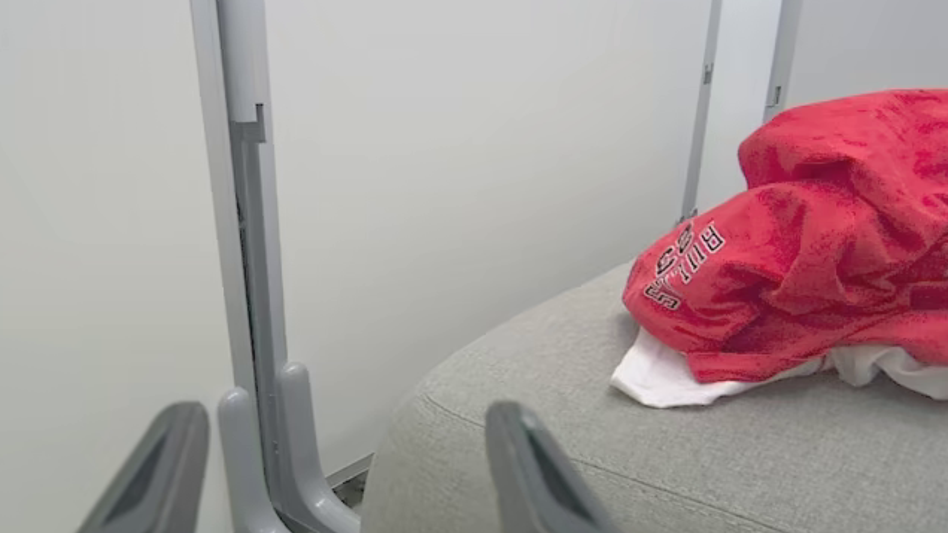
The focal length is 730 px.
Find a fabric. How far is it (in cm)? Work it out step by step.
Pixel: (860, 270)
Edge pixels: (857, 96), (865, 382)
Apparent size = √((865 - 857)² + (382 - 96)²) = 286 px
Real size ≈ 15.3 cm
Depth = focal length × real size / apparent size = 730 × 15.3 / 286 = 39.1 cm
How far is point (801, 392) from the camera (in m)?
0.401
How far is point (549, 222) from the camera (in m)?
1.127
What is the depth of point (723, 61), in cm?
145.9
